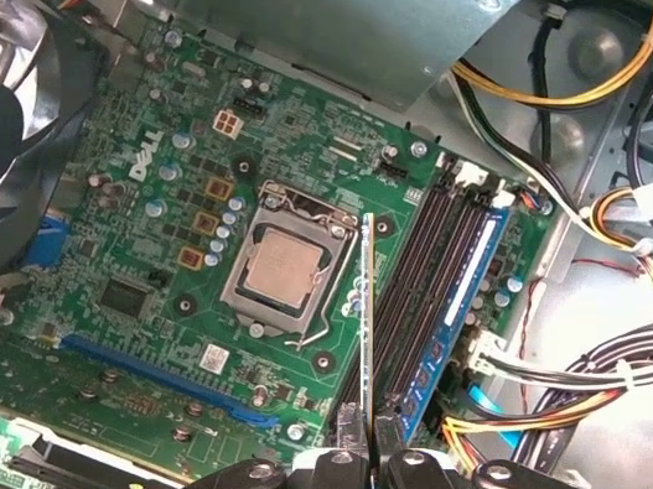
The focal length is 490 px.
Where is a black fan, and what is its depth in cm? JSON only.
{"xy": [13, 118], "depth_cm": 15.0}
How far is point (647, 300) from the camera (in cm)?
27.5
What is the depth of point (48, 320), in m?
0.24
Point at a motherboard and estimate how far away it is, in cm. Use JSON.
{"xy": [179, 337], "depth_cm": 24.6}
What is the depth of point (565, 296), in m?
0.27
